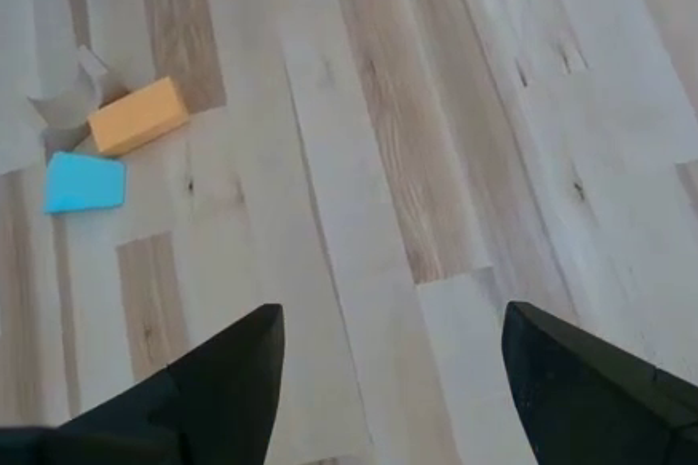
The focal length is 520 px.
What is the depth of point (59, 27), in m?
0.38
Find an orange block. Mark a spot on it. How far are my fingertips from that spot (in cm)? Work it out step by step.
Where the fingertips would meet: pixel (396, 327), depth ≈ 10.9 cm
Orange block: pixel (142, 114), depth ≈ 33.0 cm
Ahead = object depth − fingertip depth = 33.0 − 10.9 = 22.1 cm
Right of the fingertips ≈ -14.1 cm
Down from the fingertips ≈ -9.9 cm
Distance = √(ahead² + right² + down²) = √(22.1² + (-14.1)² + (-9.9)²) = 28.0 cm
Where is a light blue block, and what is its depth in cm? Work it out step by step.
Location: (87, 179)
Opposite edges: (85, 155), (85, 210)
Size in the image = 210 − 155 = 55 px
True size ≈ 3.5 cm
Depth = focal length × true size / size in the image = 520 × 3.5 / 55 = 33.1 cm
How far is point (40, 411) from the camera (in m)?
0.31
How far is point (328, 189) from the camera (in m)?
0.31
